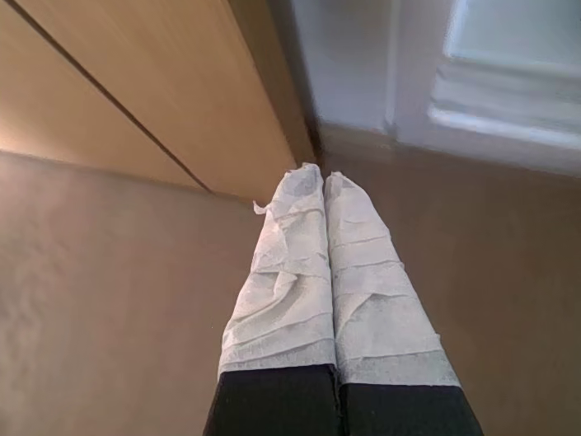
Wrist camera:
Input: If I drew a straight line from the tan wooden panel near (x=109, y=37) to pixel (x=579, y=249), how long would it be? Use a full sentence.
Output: distance from the tan wooden panel near (x=109, y=37) to pixel (x=579, y=249) is roughly 64.1 centimetres
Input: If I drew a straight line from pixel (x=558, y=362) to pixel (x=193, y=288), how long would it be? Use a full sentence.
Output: distance from pixel (x=558, y=362) to pixel (x=193, y=288) is roughly 48.8 centimetres
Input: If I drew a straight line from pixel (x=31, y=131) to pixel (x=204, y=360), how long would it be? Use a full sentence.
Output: distance from pixel (x=31, y=131) to pixel (x=204, y=360) is roughly 37.9 centimetres
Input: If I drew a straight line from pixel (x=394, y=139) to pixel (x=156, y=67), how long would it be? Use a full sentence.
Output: distance from pixel (x=394, y=139) to pixel (x=156, y=67) is roughly 42.2 centimetres
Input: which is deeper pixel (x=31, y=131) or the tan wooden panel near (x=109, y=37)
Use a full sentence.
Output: When pixel (x=31, y=131) and the tan wooden panel near (x=109, y=37) are compared by camera distance, the farther is pixel (x=31, y=131).
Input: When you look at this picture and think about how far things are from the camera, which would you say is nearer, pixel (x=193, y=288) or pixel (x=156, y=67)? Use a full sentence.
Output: Weighing pixel (x=193, y=288) against pixel (x=156, y=67) for camera distance, the nearer is pixel (x=156, y=67).
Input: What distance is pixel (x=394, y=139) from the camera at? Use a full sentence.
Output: The distance from the camera to pixel (x=394, y=139) is 73.0 centimetres.
